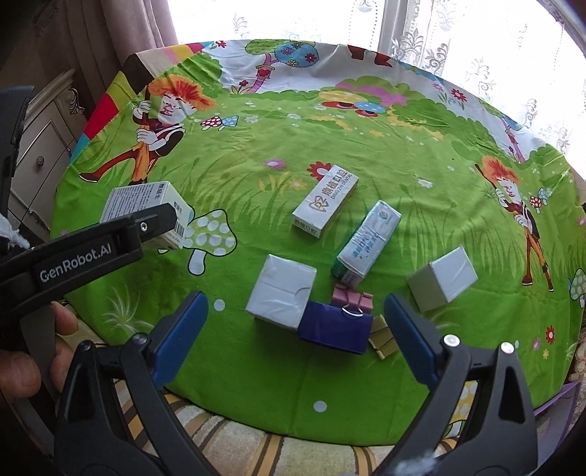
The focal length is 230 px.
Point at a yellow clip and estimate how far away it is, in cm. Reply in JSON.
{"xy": [381, 338], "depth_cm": 14.6}
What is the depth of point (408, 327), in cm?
8.1
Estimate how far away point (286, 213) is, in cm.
21.5
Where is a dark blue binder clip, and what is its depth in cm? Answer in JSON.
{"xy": [335, 327], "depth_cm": 13.6}
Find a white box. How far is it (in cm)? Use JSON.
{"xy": [280, 296], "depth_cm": 13.1}
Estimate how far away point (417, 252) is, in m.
0.19
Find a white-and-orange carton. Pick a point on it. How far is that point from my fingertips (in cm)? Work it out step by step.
Where the fingertips would meet: at (298, 289), depth ≈ 12.9 cm
White-and-orange carton: at (324, 201), depth ≈ 20.2 cm
Ahead = object depth − fingertip depth = 20.2 − 12.9 = 7.3 cm
Right of the fingertips ≈ 2.4 cm
Down from the fingertips ≈ -6.0 cm
Distance = √(ahead² + right² + down²) = √(7.3² + 2.4² + (-6.0)²) = 9.7 cm
